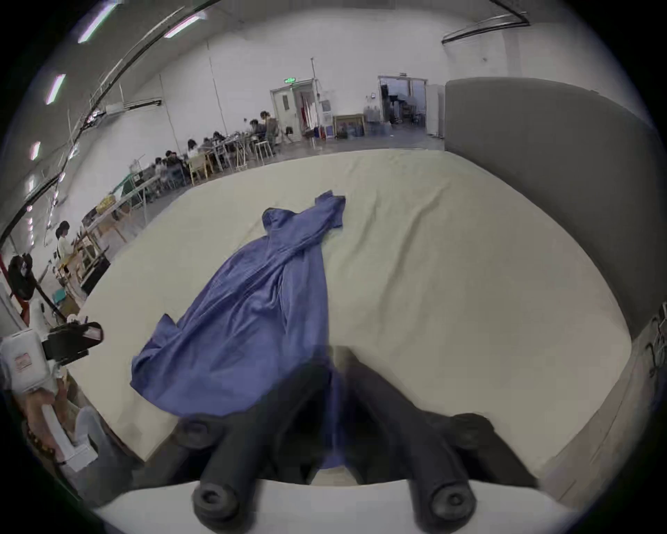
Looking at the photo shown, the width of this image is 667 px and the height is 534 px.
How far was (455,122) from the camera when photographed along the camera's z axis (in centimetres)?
81.1

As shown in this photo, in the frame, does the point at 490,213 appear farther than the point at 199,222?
No

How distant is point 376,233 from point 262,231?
0.28m

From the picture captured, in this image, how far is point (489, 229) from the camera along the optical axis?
37.1 cm

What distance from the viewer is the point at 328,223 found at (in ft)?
1.43

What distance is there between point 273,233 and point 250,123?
557.2cm

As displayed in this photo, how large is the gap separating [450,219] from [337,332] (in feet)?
1.25

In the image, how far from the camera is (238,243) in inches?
17.92

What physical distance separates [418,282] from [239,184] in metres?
0.97

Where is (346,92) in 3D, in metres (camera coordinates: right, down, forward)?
(0.443, -5.656, 4.770)

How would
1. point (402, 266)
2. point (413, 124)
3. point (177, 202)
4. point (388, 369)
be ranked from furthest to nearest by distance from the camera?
point (413, 124), point (177, 202), point (402, 266), point (388, 369)

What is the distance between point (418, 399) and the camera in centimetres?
17.6

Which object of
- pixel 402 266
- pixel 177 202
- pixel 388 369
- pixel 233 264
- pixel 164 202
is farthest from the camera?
pixel 164 202

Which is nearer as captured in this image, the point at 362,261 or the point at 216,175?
the point at 362,261

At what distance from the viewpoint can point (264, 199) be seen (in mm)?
649

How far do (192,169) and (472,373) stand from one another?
19.718 feet

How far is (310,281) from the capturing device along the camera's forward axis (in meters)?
0.32

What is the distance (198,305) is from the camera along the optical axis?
0.31m

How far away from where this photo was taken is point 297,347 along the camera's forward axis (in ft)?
0.79

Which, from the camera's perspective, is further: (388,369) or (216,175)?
(216,175)

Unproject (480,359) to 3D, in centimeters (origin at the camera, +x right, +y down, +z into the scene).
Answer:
(18.9, 11.8, 18.9)

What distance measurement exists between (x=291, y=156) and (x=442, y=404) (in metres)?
5.01

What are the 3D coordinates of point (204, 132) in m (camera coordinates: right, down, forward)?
(-4.908, -5.129, 5.336)
